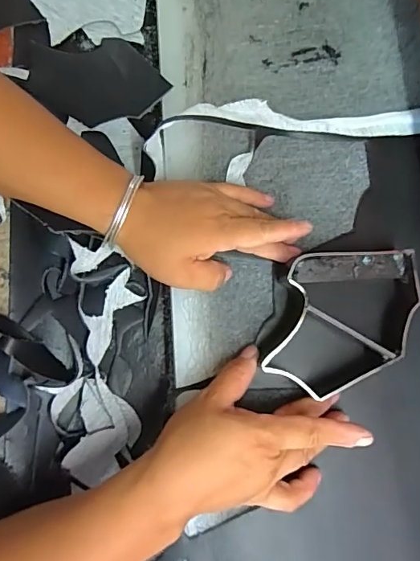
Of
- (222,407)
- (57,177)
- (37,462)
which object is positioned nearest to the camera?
(57,177)

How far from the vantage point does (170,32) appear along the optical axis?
388 mm

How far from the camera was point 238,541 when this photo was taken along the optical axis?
0.379 meters

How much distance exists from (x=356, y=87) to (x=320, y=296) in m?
0.204

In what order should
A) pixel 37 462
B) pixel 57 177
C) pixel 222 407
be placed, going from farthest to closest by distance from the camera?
pixel 37 462 > pixel 222 407 > pixel 57 177

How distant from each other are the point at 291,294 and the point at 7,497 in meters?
0.280

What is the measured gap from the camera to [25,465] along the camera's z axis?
0.378 m

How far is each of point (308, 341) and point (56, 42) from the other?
0.366 meters

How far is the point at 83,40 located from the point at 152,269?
0.828 feet

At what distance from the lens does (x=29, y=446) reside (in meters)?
0.378

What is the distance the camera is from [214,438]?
32.2 cm

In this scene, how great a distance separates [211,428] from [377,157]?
0.281 m

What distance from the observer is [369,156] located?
0.412 meters

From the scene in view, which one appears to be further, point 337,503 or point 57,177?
point 337,503

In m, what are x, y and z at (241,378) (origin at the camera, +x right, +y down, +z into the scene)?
(0.023, 0.073, 0.357)

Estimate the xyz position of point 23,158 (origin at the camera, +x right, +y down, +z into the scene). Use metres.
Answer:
(-0.132, -0.087, 0.301)

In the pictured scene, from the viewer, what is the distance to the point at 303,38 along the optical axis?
41.0cm

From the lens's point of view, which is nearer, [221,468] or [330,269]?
[221,468]

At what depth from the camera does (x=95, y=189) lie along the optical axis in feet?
1.037

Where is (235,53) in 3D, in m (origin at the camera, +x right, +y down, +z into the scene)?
(0.024, -0.215, 0.399)

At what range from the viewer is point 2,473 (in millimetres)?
369

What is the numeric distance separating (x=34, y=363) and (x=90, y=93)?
24.1 centimetres

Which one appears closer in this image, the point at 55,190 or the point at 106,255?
the point at 55,190
